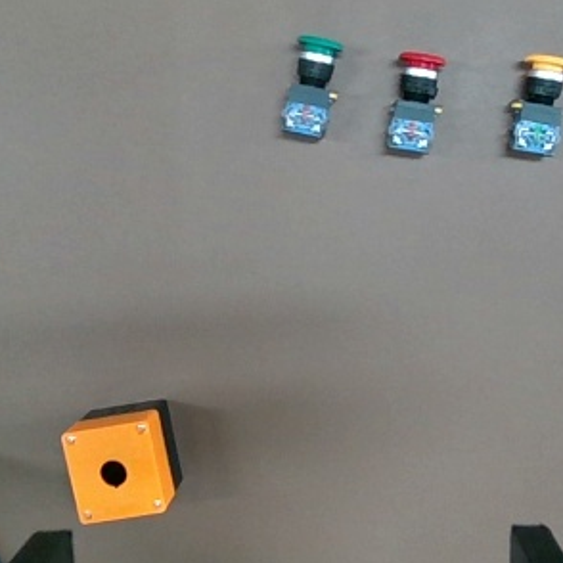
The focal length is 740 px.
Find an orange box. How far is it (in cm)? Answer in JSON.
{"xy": [121, 458], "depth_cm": 59.0}
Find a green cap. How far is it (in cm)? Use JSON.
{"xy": [313, 43], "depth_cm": 58.3}
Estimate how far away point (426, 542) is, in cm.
65.6
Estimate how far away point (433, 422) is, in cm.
64.3
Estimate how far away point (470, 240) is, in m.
0.623
